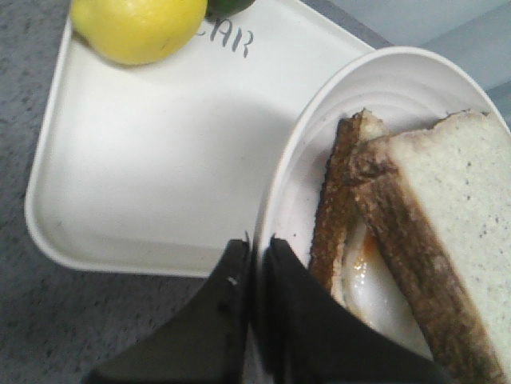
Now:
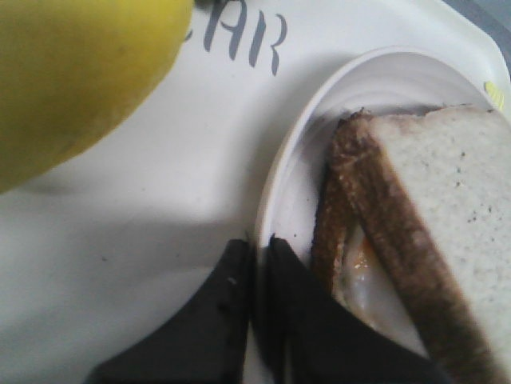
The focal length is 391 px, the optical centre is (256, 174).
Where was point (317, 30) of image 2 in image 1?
[272, 41]
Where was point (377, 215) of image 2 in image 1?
moved
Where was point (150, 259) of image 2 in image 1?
[181, 119]
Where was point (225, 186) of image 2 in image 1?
[216, 101]
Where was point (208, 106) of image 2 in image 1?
[210, 65]
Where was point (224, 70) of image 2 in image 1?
[219, 51]
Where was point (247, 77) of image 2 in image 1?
[231, 56]
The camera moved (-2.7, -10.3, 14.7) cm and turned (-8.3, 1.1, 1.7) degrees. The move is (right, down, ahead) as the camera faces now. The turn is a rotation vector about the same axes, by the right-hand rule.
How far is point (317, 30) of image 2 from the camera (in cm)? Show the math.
In image 1: (272, 41)
Lens distortion: small
Without the rotation = (272, 41) rotated by (8.3, -1.1, -1.7) degrees = (260, -26)
Shift in x = 260 − 317 = -57 px
Pixels from centre = 260 − 256 = 4 px
Depth = (focal length × move right − pixels from centre × move ahead) / shift = (391 × (-2.7) − 4 × 14.7) / (-57) = (-1055.7 − 58.8) / (-57) = -1114.5 / (-57) = 19.6 cm
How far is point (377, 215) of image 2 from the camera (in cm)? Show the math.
In image 1: it moved, so can't triangulate
Depth ≈ 13.6 cm
